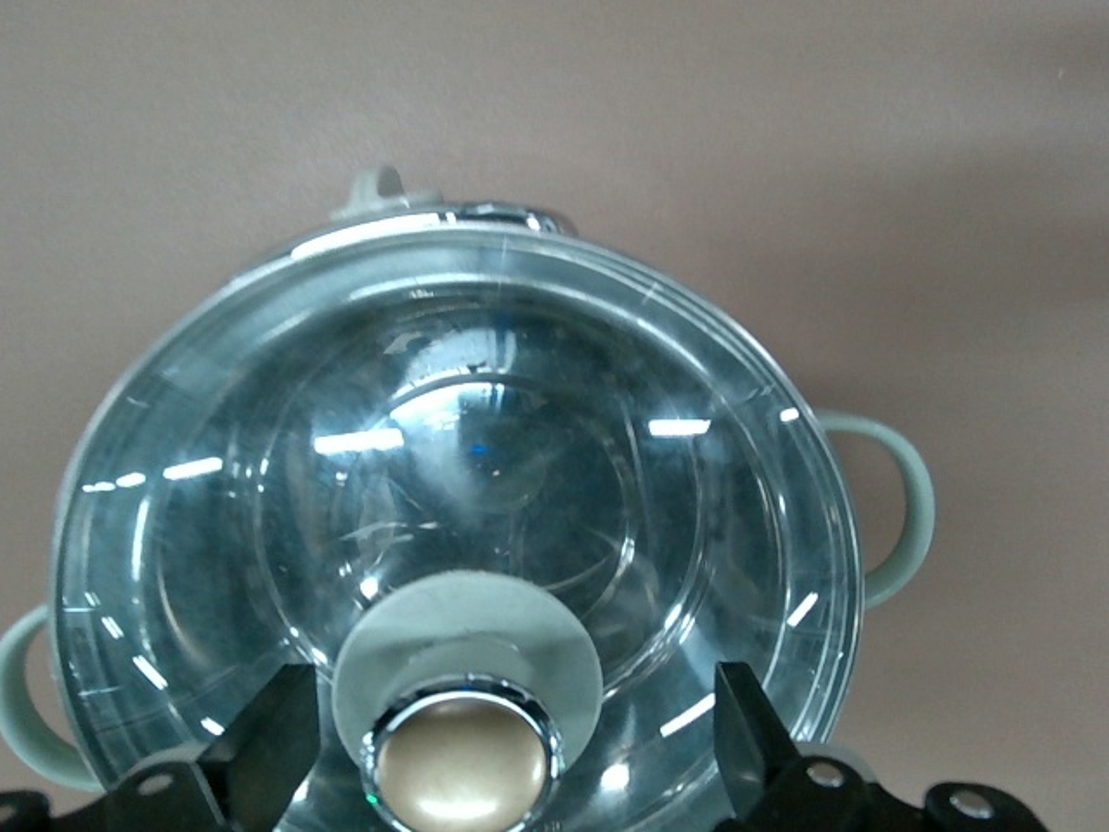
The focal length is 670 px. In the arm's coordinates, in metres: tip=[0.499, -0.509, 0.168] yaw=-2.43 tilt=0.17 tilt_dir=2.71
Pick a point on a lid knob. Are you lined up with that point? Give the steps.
Lid knob: at (460, 763)
Where the gripper would land: (517, 677)
Error right in the picture ≈ -0.012 m
Error up in the picture ≈ -0.004 m
Picture right, in the arm's axes = (cos(yaw), sin(yaw)) = (cos(-2.43), sin(-2.43)) = (-0.757, -0.653)
Picture up, in the arm's axes = (-sin(yaw), cos(yaw)) = (0.653, -0.757)
Move = error right × picture right + error up × picture up = -0.012 × (-0.757, -0.653) + (-0.004) × (0.653, -0.757) = (0.006, 0.011) m
Goal = tip + move = (0.499, -0.509) + (0.006, 0.011) = (0.505, -0.498) m
Length of the move = √(0.006² + 0.011²) = 0.013 m
Lined up (within 0.02 m)? 0.013 < 0.02, so yes
